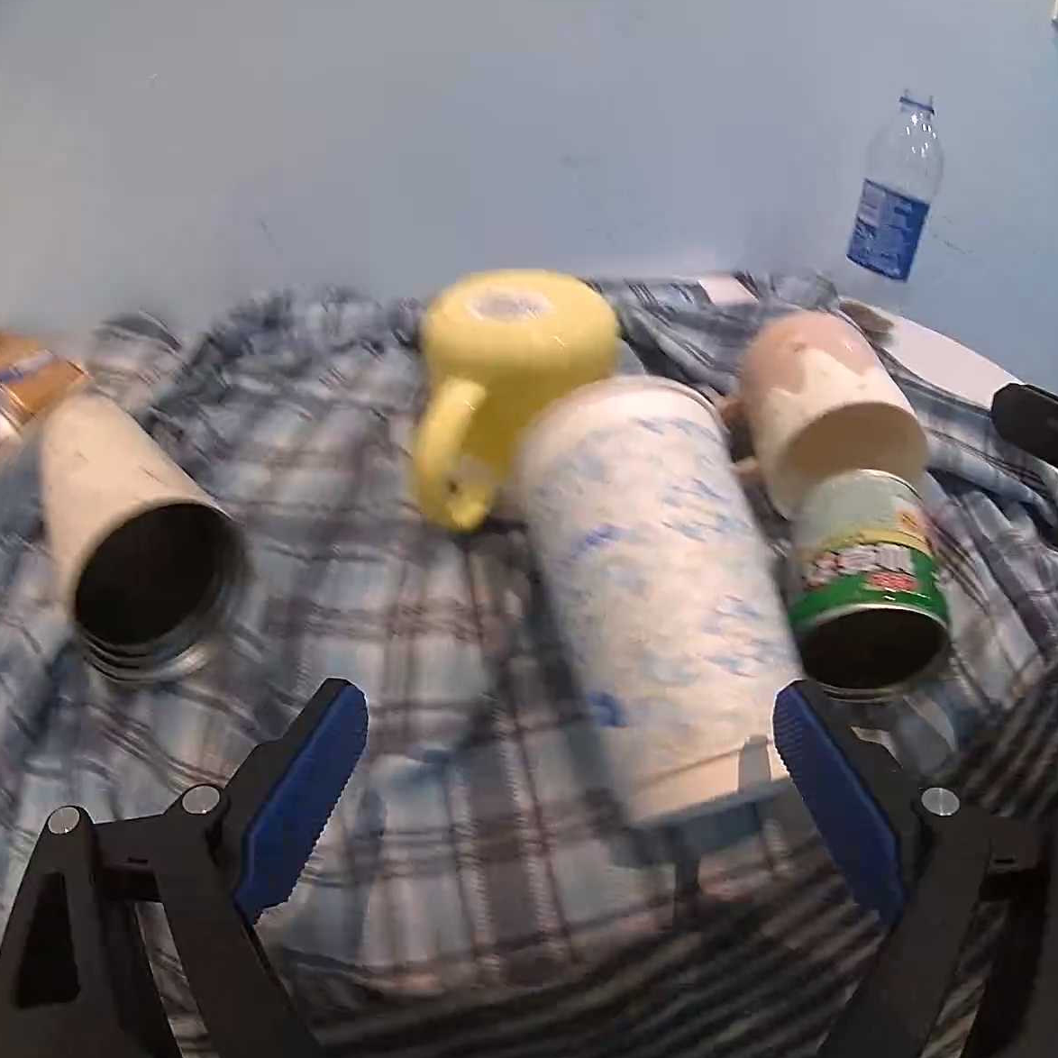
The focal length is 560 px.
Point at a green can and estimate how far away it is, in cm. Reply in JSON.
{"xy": [869, 607], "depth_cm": 15.8}
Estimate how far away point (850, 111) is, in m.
0.38
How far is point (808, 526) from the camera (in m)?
0.20
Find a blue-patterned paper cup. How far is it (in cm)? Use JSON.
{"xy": [653, 554], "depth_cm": 15.7}
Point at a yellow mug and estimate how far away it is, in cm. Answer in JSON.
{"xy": [508, 343], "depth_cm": 20.2}
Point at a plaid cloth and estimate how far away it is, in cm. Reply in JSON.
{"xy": [478, 916], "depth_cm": 14.2}
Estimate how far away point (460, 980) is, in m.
0.12
